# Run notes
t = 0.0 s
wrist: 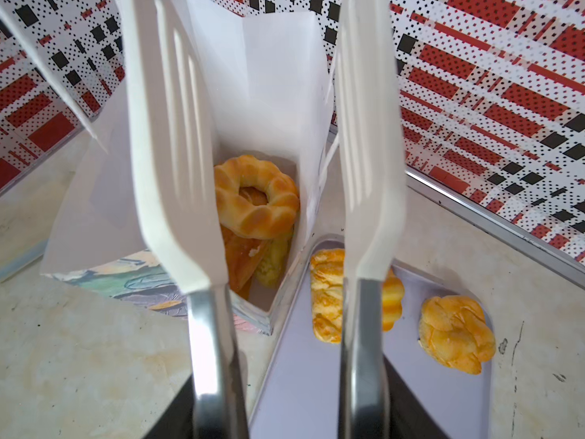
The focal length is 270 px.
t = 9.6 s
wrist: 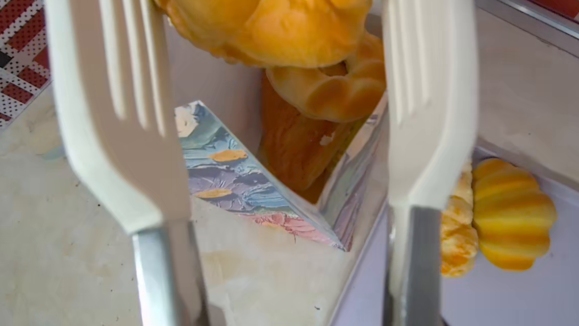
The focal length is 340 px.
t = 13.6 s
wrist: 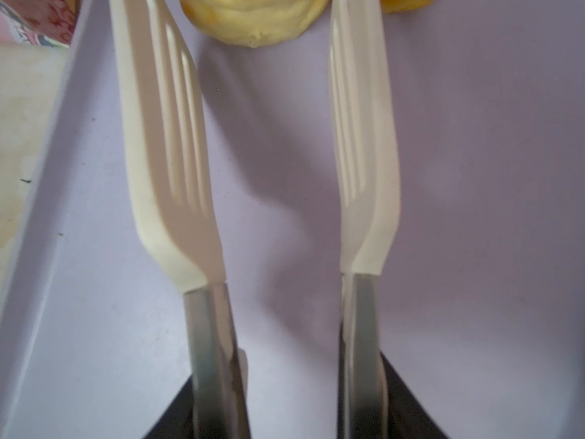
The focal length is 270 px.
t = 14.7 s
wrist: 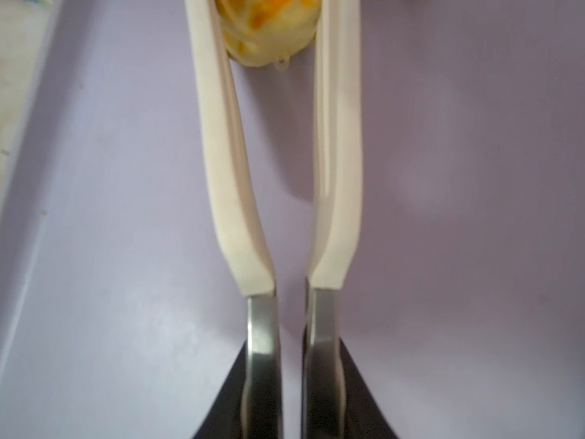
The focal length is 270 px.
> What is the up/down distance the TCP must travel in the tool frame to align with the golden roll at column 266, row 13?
9.9 centimeters up
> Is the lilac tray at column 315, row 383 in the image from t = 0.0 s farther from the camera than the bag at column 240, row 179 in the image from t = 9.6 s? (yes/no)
yes
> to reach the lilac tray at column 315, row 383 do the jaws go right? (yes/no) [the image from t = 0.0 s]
yes
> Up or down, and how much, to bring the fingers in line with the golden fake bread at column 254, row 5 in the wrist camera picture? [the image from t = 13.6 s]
10.3 centimeters up
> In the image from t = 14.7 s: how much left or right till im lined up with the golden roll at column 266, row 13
0.6 centimeters left
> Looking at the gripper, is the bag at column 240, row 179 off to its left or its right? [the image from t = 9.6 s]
left
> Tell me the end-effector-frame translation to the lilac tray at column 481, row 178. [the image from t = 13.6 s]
9.2 centimeters right; 4.1 centimeters up; 5.5 centimeters forward
